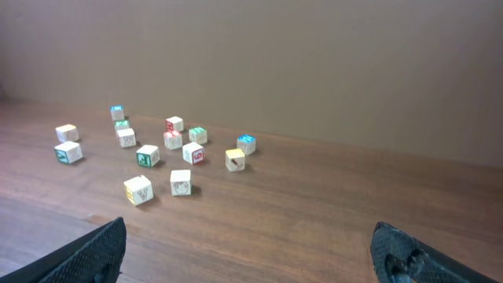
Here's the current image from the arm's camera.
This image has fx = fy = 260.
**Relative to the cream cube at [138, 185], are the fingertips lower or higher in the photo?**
Lower.

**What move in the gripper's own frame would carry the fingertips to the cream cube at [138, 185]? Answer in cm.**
left: 16.8, down: 14.8, forward: 24.7

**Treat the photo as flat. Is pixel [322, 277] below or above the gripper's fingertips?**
Below.

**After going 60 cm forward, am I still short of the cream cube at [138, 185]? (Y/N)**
N.

